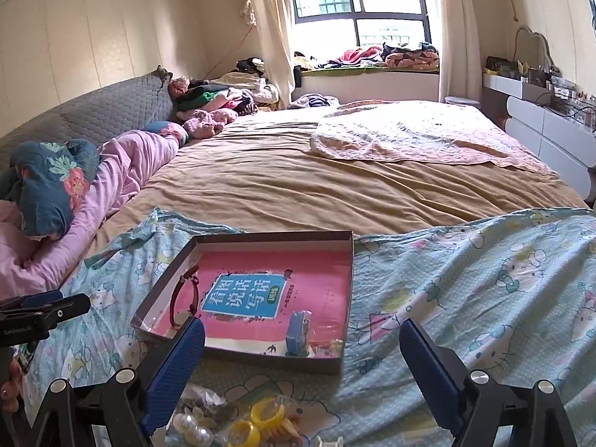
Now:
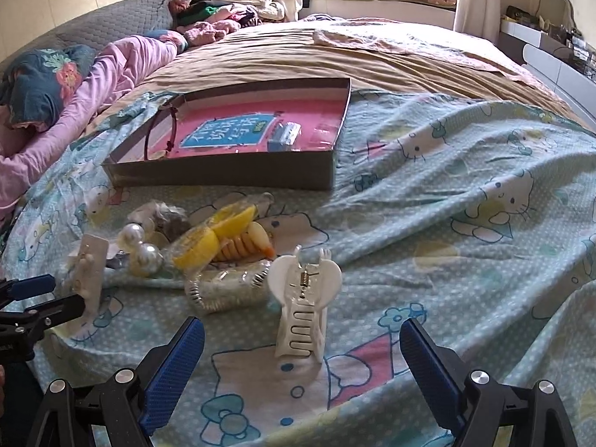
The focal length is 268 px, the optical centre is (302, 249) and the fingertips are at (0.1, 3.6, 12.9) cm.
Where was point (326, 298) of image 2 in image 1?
out of view
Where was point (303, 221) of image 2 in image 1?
[320, 408]
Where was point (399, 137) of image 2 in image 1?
[398, 308]
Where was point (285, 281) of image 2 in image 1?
out of view
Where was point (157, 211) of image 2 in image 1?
[203, 403]
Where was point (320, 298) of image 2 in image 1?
out of view
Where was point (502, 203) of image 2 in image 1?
[483, 360]
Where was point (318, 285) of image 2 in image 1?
out of view
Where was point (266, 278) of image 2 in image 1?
out of view
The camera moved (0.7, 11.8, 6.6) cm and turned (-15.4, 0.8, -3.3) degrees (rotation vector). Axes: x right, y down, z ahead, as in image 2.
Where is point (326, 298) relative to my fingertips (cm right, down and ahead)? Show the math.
Match in image 1: out of view, so can't triangulate
Estimated depth ≈ 13.6 cm
Right of the camera = (x − centre x) × depth ÷ focal length = (326 − 302) × 13.6 ÷ 268 = 1.2 cm
Down from the camera = (y − centre y) × depth ÷ focal length = (298 − 249) × 13.6 ÷ 268 = 2.5 cm
Offset = (right, down, depth) − fingertips = (1.2, 2.5, 13.6) − (0.1, 3.6, 12.9) = (1.1, -1.1, 0.7) cm
Is that point where the fingertips would close? maybe
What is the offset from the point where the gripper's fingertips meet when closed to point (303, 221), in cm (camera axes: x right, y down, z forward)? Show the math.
Match in image 1: (320, 408)
Lens distortion: too large to triangulate
Estimated depth ≈ 21.1 cm
Right of the camera = (x − centre x) × depth ÷ focal length = (303 − 302) × 21.1 ÷ 268 = 0.1 cm
Down from the camera = (y − centre y) × depth ÷ focal length = (221 − 249) × 21.1 ÷ 268 = -2.2 cm
Offset = (right, down, depth) − fingertips = (0.1, -2.2, 21.1) − (0.1, 3.6, 12.9) = (0.0, -5.8, 8.2) cm
Is that point where the fingertips would close? no
